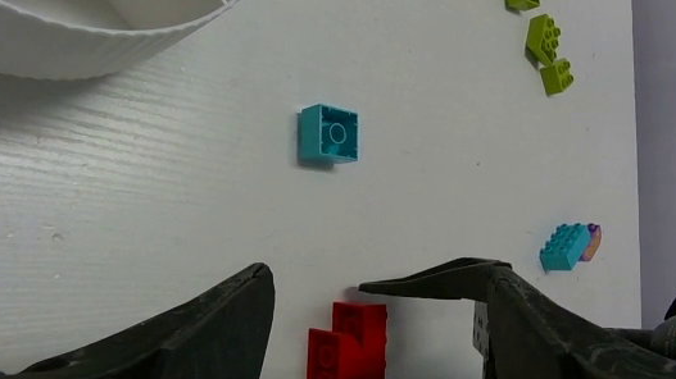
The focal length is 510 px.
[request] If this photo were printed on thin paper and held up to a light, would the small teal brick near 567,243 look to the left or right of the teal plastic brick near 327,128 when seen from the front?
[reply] right
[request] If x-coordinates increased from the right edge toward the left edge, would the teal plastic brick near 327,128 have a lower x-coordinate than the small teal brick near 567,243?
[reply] no
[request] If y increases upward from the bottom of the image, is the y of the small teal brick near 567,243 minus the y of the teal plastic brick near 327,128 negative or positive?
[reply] negative
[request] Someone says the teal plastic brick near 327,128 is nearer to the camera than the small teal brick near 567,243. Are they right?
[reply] yes
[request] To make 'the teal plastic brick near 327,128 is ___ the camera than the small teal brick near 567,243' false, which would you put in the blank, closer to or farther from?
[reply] farther from
